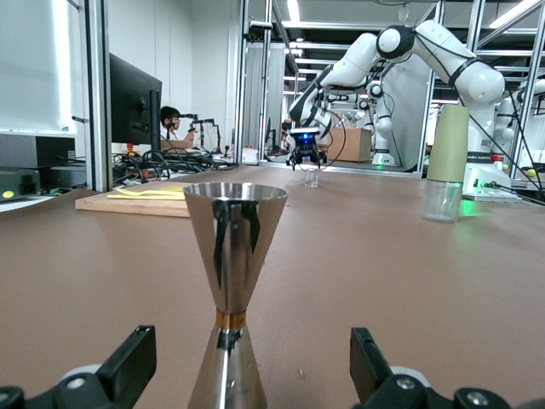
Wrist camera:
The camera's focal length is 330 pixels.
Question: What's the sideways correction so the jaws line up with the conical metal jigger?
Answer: Left 0.5 centimeters.

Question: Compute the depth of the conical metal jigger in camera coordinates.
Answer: 12.4 centimeters.

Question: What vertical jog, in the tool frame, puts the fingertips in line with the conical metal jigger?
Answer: Up 6.2 centimeters.

